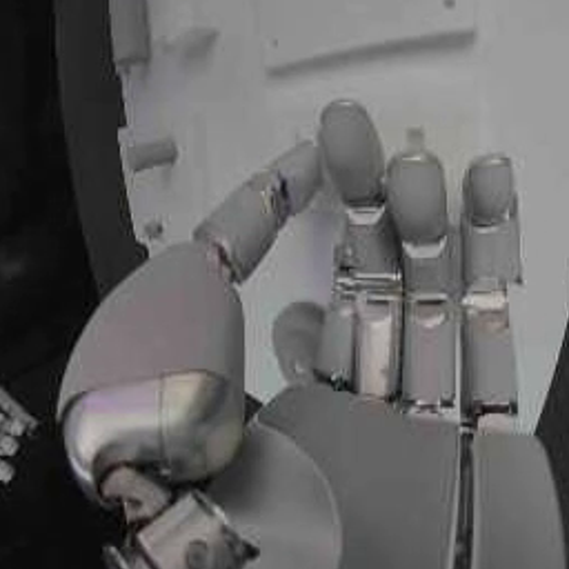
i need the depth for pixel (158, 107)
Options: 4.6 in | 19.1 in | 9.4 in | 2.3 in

9.4 in

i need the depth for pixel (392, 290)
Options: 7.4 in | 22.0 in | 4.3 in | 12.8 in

4.3 in

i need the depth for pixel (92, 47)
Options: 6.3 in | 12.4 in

12.4 in

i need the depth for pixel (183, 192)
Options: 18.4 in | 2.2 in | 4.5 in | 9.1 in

9.1 in

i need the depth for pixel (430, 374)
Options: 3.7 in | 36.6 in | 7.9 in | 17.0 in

3.7 in

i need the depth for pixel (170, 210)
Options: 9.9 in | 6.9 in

9.9 in

